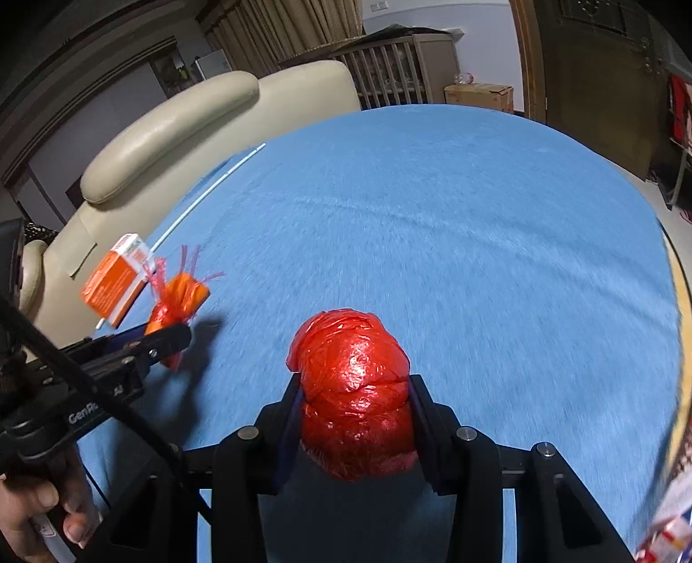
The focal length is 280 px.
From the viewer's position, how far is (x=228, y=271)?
0.285 m

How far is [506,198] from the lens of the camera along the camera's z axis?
233 millimetres

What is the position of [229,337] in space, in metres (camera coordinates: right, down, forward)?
(-0.099, 0.046, 0.217)

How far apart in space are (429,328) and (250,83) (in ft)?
2.461

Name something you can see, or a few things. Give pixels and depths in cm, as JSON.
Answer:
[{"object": "orange packet", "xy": [180, 300], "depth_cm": 15.5}, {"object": "red plastic ball", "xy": [354, 391], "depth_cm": 9.1}]

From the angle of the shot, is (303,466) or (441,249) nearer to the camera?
(303,466)

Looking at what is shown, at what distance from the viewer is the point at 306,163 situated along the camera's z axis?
0.429 meters

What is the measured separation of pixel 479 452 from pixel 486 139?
0.414m

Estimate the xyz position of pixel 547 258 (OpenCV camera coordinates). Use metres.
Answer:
(0.155, -0.022, 0.174)

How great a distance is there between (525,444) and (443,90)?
2241 millimetres

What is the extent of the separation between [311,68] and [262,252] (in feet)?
2.505

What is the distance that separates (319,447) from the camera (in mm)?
85

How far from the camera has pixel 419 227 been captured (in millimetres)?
237

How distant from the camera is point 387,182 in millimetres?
306

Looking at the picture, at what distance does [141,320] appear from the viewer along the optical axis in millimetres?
290

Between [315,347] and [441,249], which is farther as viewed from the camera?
[441,249]

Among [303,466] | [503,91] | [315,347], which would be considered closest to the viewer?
[315,347]

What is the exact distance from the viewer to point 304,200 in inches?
13.23
